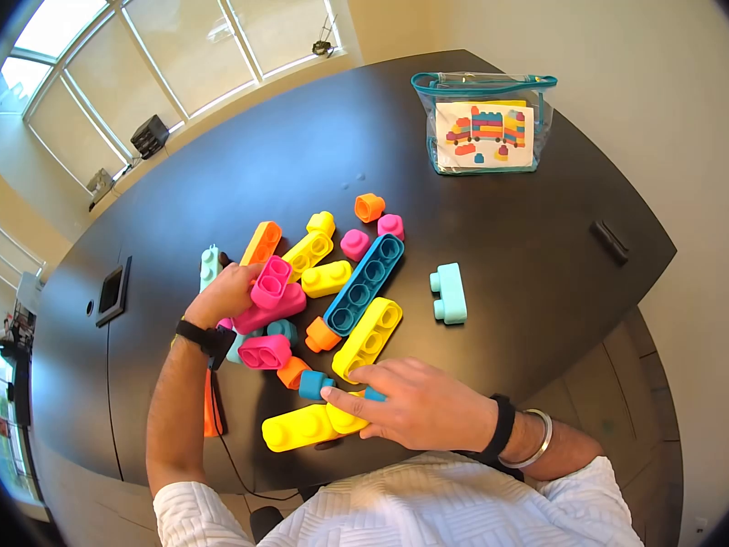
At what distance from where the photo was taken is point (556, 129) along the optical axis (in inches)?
19.67

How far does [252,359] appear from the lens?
40.0 cm

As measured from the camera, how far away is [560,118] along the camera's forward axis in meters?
0.52

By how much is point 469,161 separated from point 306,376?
508mm

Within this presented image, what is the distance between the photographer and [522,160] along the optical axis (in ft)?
1.63

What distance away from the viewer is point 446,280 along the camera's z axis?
0.41m

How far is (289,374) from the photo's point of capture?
397 mm

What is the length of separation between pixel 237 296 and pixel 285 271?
9.5cm

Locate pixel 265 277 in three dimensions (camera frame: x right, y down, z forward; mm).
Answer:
(-150, 7, 408)

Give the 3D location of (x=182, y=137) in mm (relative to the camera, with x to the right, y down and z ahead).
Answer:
(-1539, -1120, 1787)

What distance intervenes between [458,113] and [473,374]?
0.57 meters

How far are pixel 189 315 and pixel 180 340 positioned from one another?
0.04 metres

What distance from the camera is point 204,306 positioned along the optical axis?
12.90 inches

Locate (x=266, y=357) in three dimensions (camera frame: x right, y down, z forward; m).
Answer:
(-0.146, 0.126, 0.389)

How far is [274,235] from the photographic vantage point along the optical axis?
1.814 feet

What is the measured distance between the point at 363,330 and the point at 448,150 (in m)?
0.40

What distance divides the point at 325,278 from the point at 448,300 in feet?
0.66

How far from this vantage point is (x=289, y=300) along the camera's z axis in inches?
17.27
